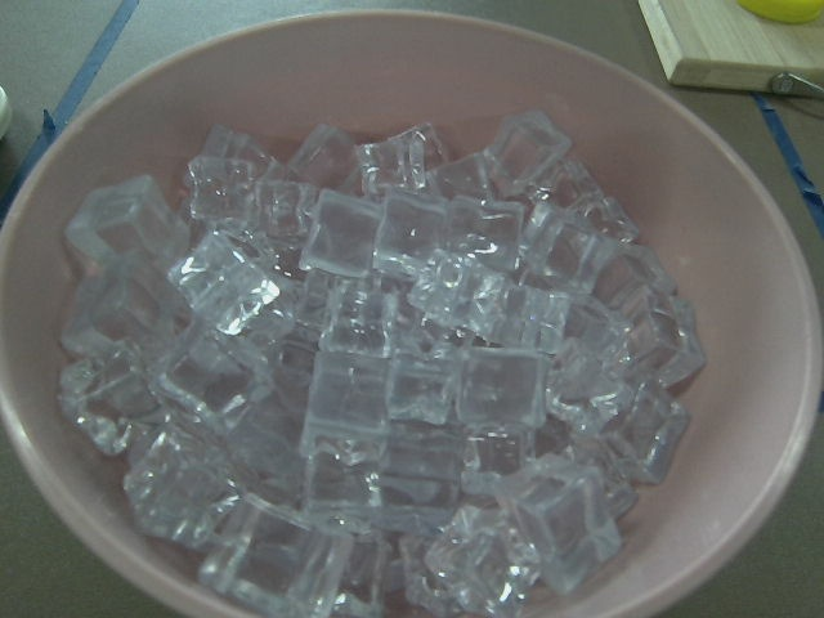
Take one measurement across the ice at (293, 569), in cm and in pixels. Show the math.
Real span ≈ 2.7 cm
Edges: (222, 539), (337, 588)
Span in the image = √((337 - 222)² + (588 - 539)²) = 125 px
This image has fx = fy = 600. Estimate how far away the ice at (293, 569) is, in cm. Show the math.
Depth = focal length · real span / span in the image = 600 · 2.7 / 125 = 13.0 cm
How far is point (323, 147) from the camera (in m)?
0.214
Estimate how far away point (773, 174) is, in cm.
32.6
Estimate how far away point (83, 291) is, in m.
0.157
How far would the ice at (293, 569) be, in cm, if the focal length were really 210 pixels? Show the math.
Depth = focal length · real span / span in the image = 210 · 2.7 / 125 = 4.5 cm
